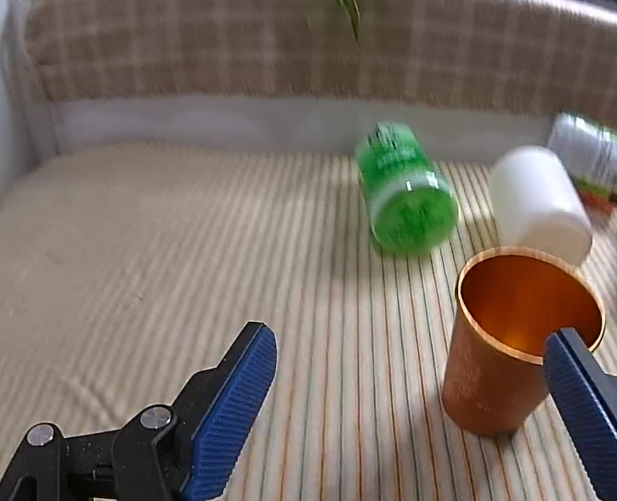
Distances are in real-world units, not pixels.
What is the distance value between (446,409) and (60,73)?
1.690 feet

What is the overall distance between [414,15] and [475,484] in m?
0.397

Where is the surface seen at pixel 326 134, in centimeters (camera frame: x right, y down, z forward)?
(1.8, -12.7, 46.5)

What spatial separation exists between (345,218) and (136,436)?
30.9 cm

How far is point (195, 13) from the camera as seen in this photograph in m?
0.379

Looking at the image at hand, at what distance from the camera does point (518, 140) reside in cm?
44.8

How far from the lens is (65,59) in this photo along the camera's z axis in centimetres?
40.9

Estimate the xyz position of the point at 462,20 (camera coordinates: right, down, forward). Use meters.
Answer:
(0.144, -0.230, 0.365)

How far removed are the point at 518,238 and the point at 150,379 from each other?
262 millimetres

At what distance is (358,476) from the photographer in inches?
7.79

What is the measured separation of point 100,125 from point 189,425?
48.4 cm

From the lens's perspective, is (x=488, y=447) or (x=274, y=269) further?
(x=274, y=269)

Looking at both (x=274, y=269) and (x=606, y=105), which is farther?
(x=606, y=105)

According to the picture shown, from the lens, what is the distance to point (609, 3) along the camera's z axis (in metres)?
0.951

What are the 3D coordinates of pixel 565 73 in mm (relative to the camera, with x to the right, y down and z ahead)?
(277, -197, 386)

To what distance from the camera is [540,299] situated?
0.204m

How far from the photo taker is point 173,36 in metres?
0.395

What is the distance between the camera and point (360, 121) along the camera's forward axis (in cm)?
45.2

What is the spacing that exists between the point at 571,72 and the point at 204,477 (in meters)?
0.500

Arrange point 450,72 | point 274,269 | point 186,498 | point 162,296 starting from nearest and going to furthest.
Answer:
point 186,498 → point 162,296 → point 274,269 → point 450,72

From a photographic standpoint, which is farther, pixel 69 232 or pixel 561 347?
pixel 69 232

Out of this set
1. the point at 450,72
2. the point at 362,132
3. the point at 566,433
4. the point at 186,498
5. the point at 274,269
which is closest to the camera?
the point at 186,498

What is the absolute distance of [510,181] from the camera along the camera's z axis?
12.29 inches
